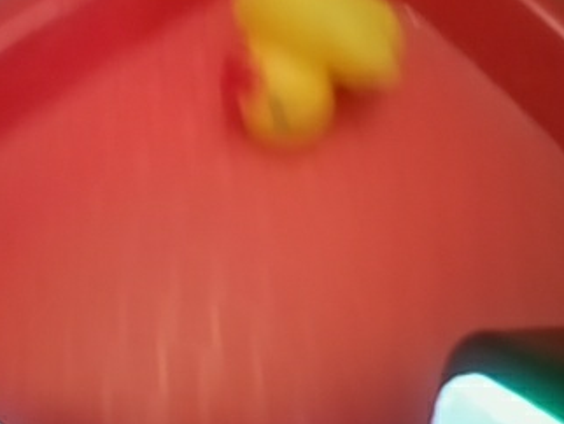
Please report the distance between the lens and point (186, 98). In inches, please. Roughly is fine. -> 5 in
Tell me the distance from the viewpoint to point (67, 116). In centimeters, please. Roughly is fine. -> 11 cm
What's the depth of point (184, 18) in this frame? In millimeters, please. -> 123 mm
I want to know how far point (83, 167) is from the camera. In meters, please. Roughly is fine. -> 0.11 m
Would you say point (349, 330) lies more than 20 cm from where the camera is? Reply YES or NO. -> NO
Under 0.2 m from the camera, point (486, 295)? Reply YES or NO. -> YES
